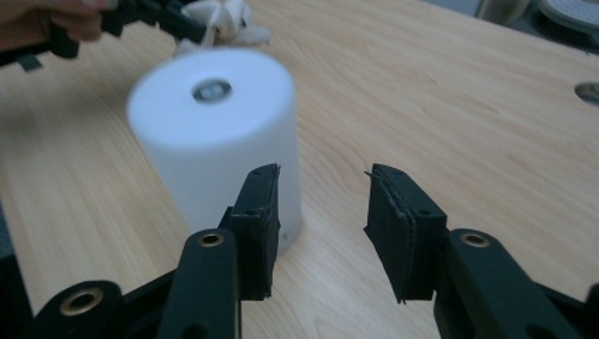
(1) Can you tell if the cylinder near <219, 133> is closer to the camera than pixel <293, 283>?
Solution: yes
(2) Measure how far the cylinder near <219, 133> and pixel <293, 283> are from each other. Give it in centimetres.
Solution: 12.2
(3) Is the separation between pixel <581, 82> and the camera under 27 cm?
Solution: no
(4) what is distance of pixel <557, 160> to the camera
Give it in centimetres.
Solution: 26.8
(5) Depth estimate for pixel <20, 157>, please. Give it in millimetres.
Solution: 296
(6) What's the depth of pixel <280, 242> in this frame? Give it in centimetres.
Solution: 21.0
